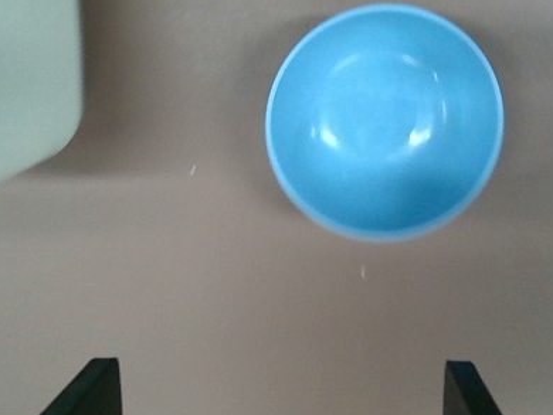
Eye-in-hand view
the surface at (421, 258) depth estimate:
38.9 cm
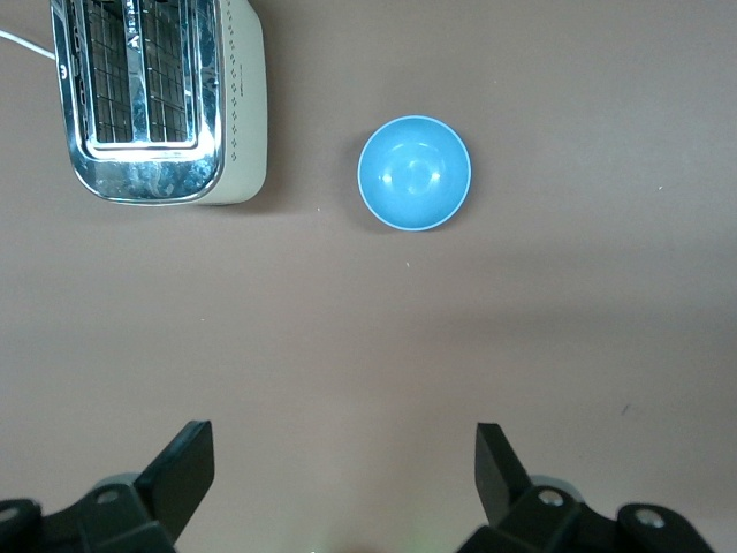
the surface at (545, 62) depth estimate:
55.5 cm
